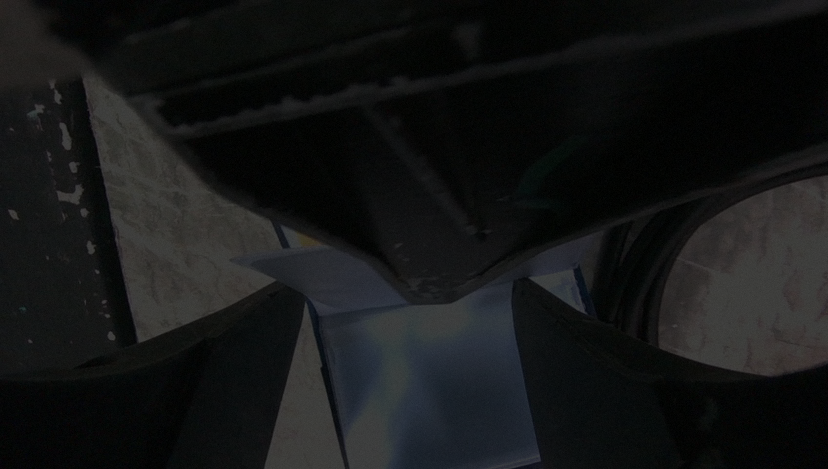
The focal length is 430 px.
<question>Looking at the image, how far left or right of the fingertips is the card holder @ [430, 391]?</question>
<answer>Right by 0.009 metres</answer>
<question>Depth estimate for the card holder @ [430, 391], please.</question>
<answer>0.159 metres</answer>
